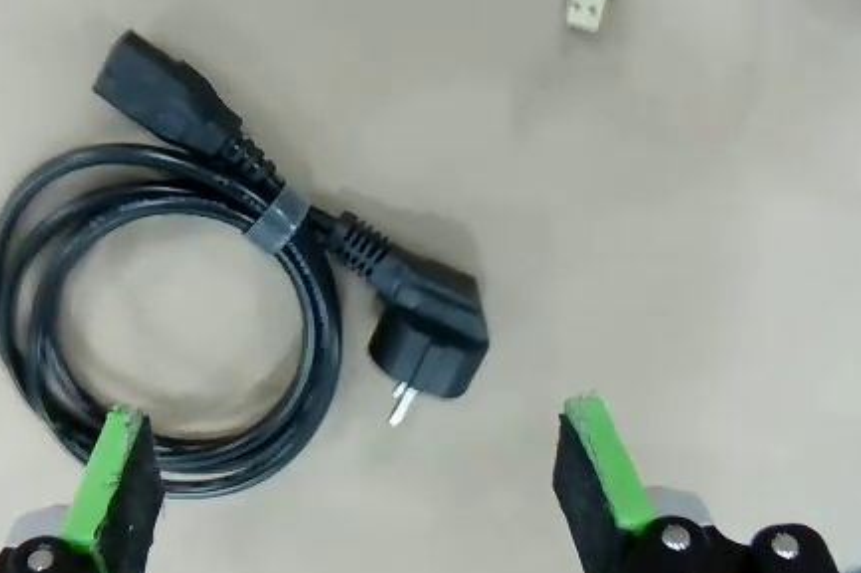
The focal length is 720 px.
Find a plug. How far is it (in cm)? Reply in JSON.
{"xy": [150, 86], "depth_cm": 20.2}
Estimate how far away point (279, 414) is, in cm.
24.0
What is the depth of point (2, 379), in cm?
24.8
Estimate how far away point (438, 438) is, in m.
0.271
